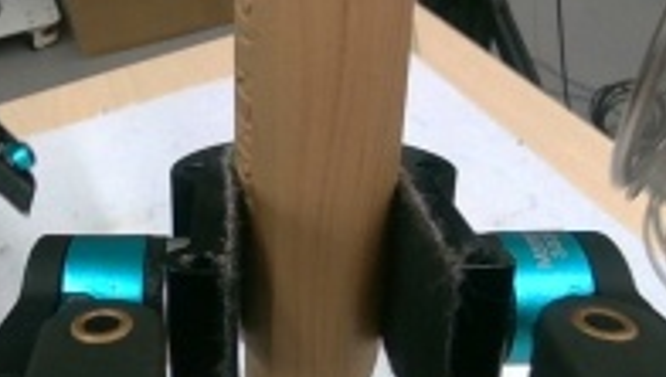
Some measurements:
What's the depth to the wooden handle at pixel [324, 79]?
About 82 mm.

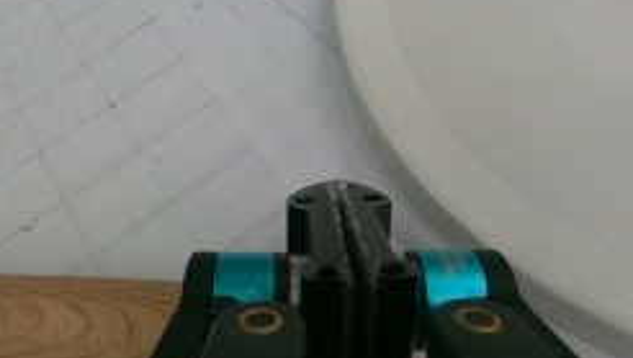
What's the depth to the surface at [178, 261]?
About 129 mm.

